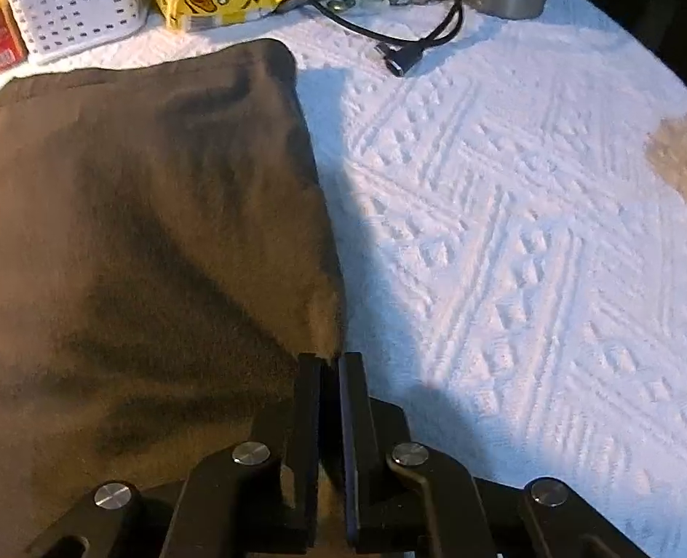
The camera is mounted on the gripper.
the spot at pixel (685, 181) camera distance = 0.178 metres
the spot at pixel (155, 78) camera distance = 0.188 metres
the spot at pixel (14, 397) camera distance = 0.110 metres
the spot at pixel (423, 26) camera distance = 0.252 metres
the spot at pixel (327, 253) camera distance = 0.147 metres
